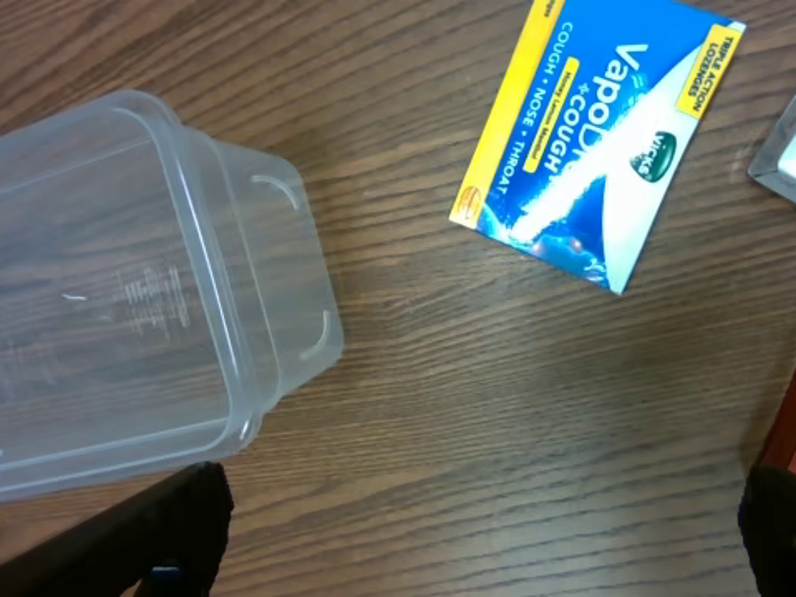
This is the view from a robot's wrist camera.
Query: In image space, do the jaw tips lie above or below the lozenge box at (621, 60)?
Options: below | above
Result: below
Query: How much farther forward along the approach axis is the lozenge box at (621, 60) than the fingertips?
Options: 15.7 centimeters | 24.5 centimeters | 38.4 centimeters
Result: 15.7 centimeters
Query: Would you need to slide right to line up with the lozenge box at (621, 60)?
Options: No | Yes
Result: Yes
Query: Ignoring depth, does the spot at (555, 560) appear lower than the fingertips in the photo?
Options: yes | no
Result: yes
